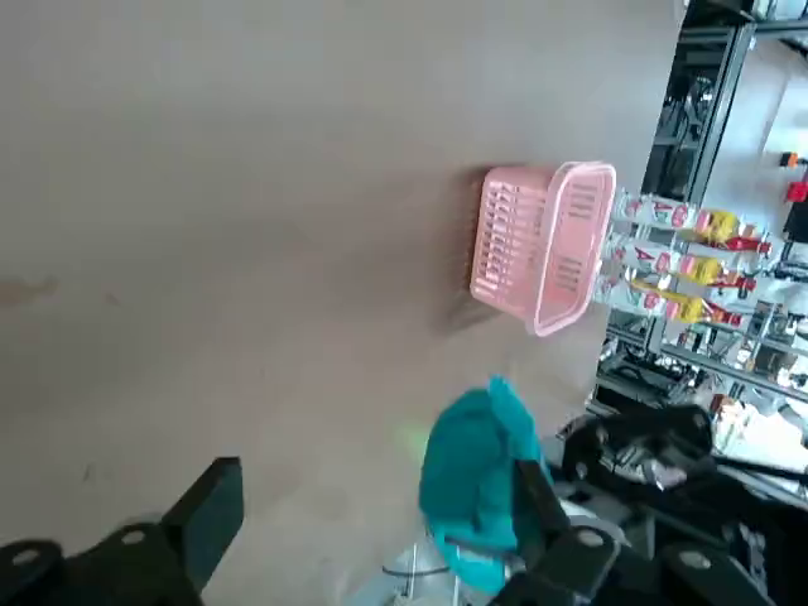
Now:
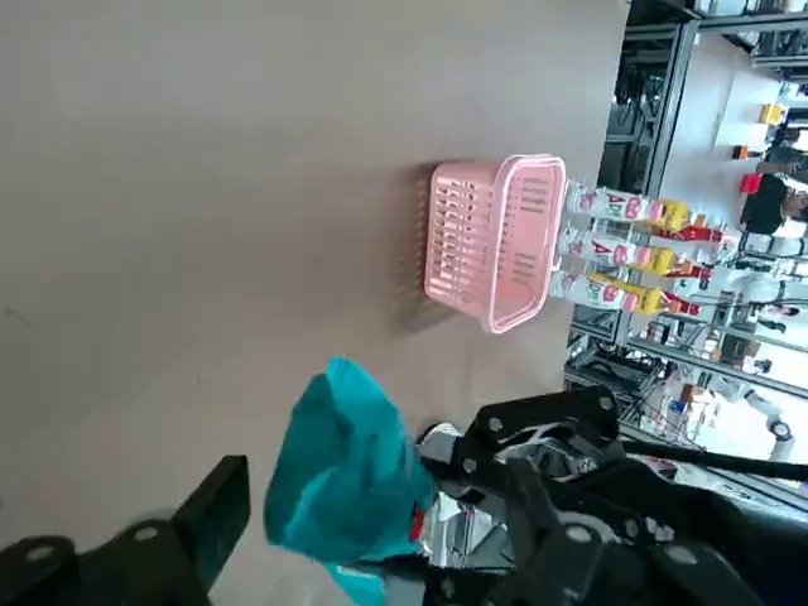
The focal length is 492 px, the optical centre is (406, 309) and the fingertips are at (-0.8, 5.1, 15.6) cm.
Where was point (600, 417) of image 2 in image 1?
[694, 432]
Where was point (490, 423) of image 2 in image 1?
[597, 432]
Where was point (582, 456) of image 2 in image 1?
[672, 466]
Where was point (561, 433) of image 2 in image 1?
[654, 445]
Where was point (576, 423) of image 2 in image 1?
[670, 436]
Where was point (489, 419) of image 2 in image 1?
[595, 429]
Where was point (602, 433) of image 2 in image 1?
[697, 447]
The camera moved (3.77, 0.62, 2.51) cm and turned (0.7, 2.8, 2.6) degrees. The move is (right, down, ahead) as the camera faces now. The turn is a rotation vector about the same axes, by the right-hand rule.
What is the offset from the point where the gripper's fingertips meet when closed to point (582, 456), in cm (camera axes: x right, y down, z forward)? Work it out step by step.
Same point in image 1: (672, 466)
Lens distortion: small
Corrected for the turn = (672, 466) rotated by (-0.7, -2.8, -2.6) degrees = (649, 457)
Shift in x = 649 - 582 = 67 px
Pixels from centre = 649 - 406 = 243 px
Depth = (focal length * move right - pixels from centre * move ahead) / shift = (492 * 3.77 - 243 * 2.51) / 67 = (1854.84 - 609.93) / 67 = 1244.91 / 67 = 18.6 cm
Right of the camera = (x - centre x) * depth / focal length = (582 - 406) * 18.6 / 492 = 6.7 cm
Down from the camera = (y - centre y) * depth / focal length = (456 - 309) * 18.6 / 492 = 5.6 cm
From the fingertips = (right, down, depth) - fingertips = (6.7, 5.6, 18.6) - (-0.8, 5.1, 15.6) = (7.5, 0.5, 3.0) cm
Would the fingertips close on that exact spot? no
